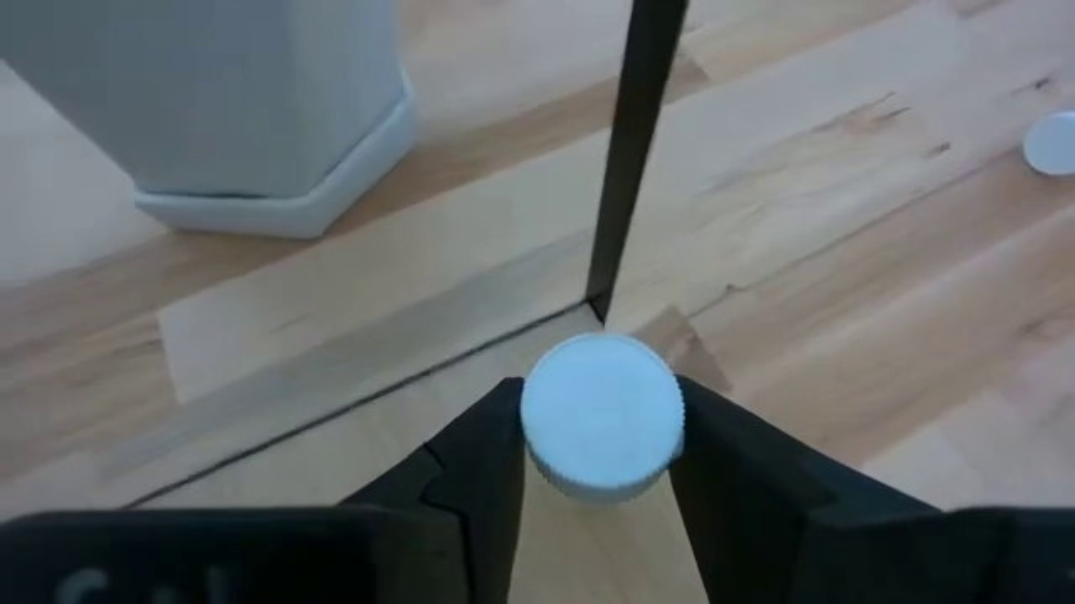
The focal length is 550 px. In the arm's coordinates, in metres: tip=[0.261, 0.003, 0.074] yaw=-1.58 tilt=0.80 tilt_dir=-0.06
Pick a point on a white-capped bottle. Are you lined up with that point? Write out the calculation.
White-capped bottle: at (602, 416)
Going straight down, the gripper lands at: (593, 401)
Error right in the picture ≈ -0.002 m
Error up in the picture ≈ -0.008 m
Picture right, in the arm's axes = (cos(yaw), sin(yaw)) = (cos(-1.58), sin(-1.58)) = (-0.009, -1.000)
Picture up, in the arm's axes = (-sin(yaw), cos(yaw)) = (1.000, -0.009)
Move = error right × picture right + error up × picture up = -0.002 × (-0.009, -1.000) + (-0.008) × (1.000, -0.009) = (-0.008, 0.002) m
New position = tip + move = (0.261, 0.003) + (-0.008, 0.002) = (0.253, 0.005) m
Length of the move = √((-0.008)² + 0.002²) = 0.008 m
Lined up (within 0.02 m)? 0.008 < 0.02, so yes
